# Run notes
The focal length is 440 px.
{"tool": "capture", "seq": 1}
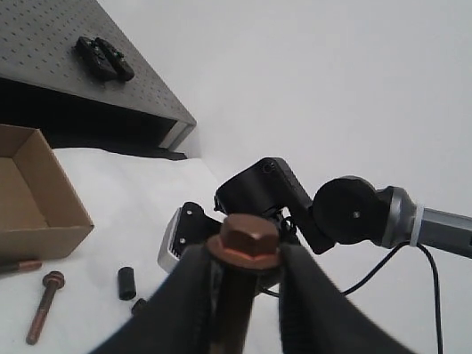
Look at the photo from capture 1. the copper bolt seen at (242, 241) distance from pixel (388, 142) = 678 millimetres
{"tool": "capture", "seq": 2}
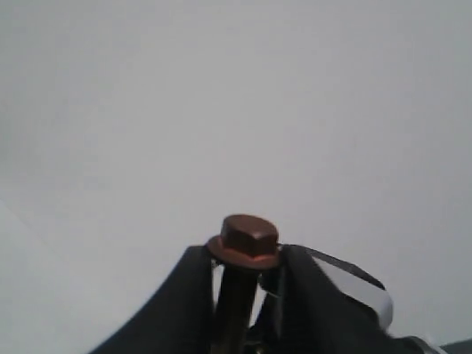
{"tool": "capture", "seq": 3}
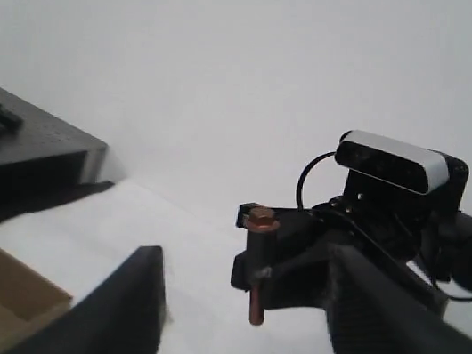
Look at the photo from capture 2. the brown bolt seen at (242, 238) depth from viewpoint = 109 millimetres
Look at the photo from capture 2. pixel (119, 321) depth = 706 millimetres
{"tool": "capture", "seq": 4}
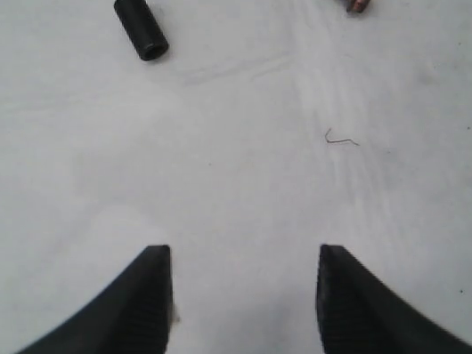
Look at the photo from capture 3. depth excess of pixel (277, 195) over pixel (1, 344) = 443 millimetres
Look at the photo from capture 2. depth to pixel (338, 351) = 70 millimetres
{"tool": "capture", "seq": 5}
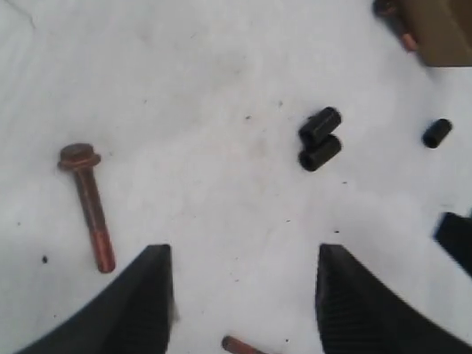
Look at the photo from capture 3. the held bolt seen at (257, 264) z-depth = 259 millimetres
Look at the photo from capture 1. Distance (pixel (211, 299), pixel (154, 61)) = 951 millimetres
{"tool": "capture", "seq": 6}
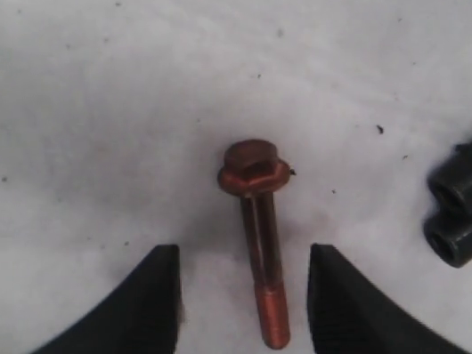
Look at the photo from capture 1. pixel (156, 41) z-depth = 990 millimetres
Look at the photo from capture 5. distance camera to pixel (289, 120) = 326 millimetres
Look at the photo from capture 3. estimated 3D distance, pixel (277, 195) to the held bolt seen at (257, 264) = 548 millimetres
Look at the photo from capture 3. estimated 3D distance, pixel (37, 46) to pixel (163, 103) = 290 millimetres
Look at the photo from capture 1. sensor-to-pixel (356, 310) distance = 85 millimetres
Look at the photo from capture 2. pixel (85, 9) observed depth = 761 millimetres
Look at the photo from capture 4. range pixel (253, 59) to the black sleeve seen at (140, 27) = 66 millimetres
